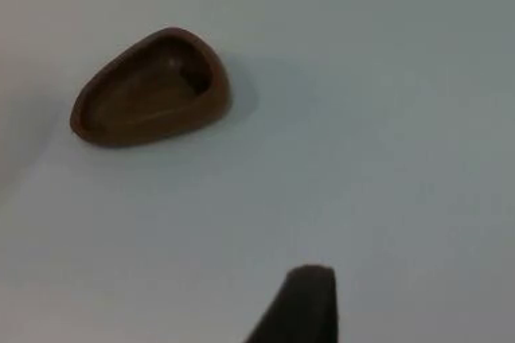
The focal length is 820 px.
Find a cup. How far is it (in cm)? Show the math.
Pixel: (151, 89)
Opposite edges: (70, 126), (221, 62)
Size in the image = sqrt((221 - 70)^2 + (126 - 62)^2) = 164 px
Physical size ≈ 9.5 cm
Depth = focal length * physical size / size in the image = 820 * 9.5 / 164 = 47.5 cm
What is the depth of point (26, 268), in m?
0.44
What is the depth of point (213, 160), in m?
0.49
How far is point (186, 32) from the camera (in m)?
0.52
